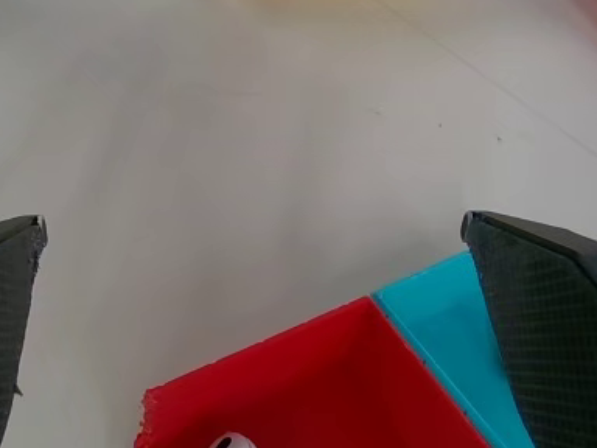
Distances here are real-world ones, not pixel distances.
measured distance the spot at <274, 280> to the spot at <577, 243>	6.7 inches.
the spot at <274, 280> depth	9.7 inches.
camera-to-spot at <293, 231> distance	10.5 inches.
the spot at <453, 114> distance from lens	13.9 inches.
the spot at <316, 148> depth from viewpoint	12.1 inches.
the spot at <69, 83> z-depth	11.9 inches.
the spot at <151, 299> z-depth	9.0 inches.
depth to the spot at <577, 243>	3.3 inches.
